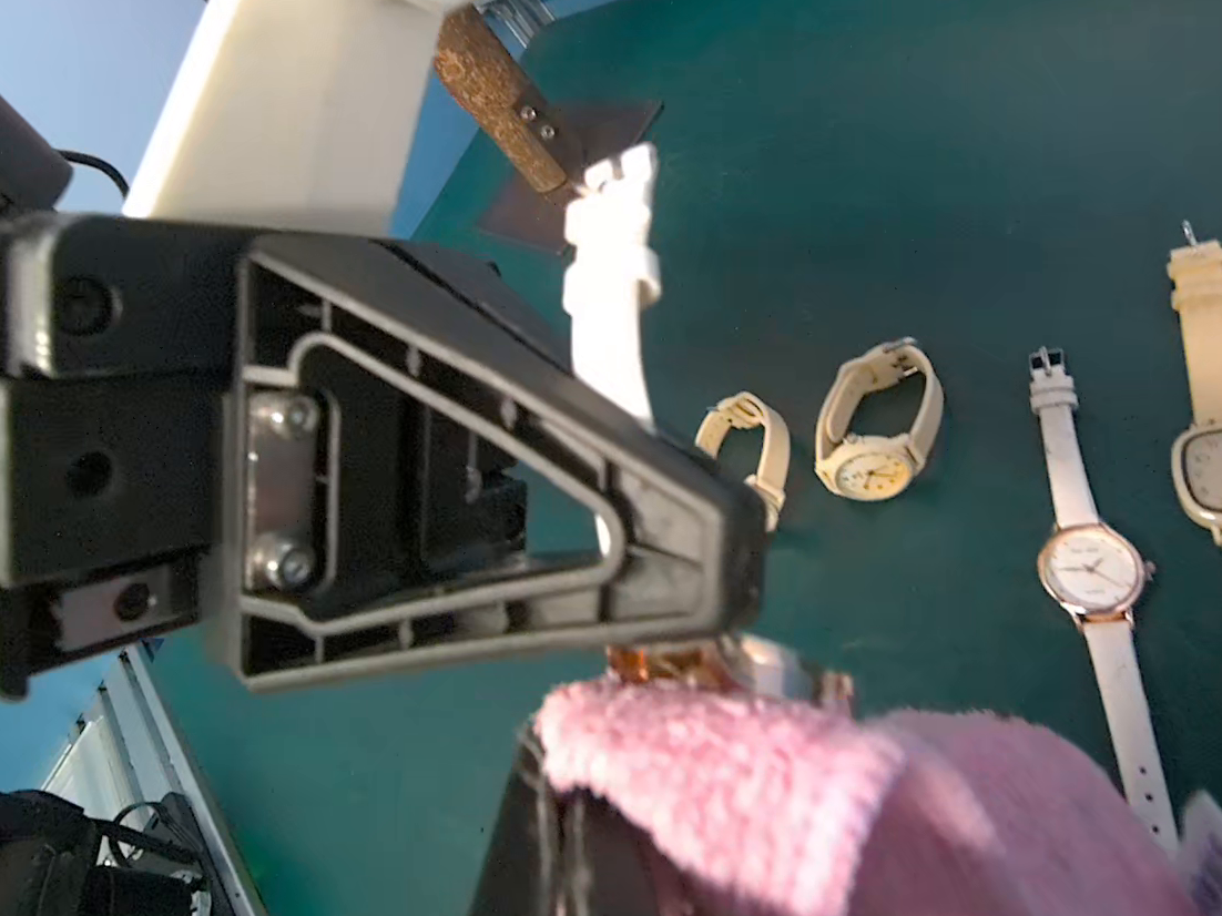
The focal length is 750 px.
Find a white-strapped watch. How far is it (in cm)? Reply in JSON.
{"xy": [867, 465], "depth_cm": 31.5}
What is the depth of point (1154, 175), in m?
0.325
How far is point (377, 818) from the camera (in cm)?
40.0
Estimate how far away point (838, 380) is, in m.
0.350
